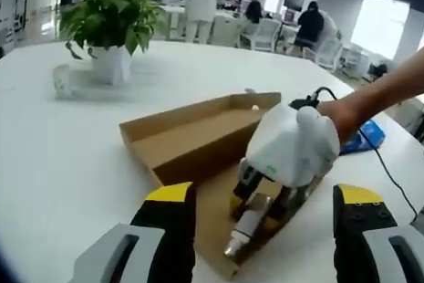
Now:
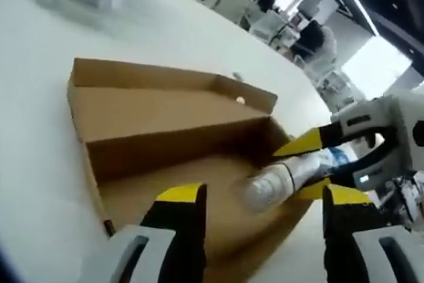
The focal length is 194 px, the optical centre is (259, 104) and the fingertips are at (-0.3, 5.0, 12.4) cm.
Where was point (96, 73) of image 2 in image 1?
[138, 129]
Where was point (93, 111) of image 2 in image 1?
[150, 150]
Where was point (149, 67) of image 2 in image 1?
[176, 110]
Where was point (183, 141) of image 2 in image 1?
[220, 148]
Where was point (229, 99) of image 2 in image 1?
[246, 110]
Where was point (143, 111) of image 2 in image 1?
[184, 139]
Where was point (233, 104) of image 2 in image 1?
[251, 112]
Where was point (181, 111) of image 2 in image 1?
[211, 130]
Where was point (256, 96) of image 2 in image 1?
[265, 99]
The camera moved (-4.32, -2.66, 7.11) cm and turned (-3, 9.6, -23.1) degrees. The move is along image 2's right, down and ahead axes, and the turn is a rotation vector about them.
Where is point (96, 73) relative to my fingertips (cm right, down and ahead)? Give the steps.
Match in image 1: (138, 129)
Lens distortion: too large to triangulate
Depth by eye ≈ 19.8 cm
Right of the camera ≈ -23.1 cm
Down from the camera ≈ -4.4 cm
From the fingertips = (right, down, depth) - fingertips = (-23.1, -4.4, 19.8) - (-0.3, 5.0, 12.4) = (-22.8, -9.4, 7.4) cm
Between the fingers? no
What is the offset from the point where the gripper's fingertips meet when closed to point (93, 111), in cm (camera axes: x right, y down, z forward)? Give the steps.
Match in image 1: (150, 150)
Lens distortion: too large to triangulate
Depth by eye ≈ 14.1 cm
Right of the camera ≈ -16.7 cm
Down from the camera ≈ 0.8 cm
From the fingertips = (right, down, depth) - fingertips = (-16.7, 0.8, 14.1) - (-0.3, 5.0, 12.4) = (-16.4, -4.2, 1.7) cm
Between the fingers? no
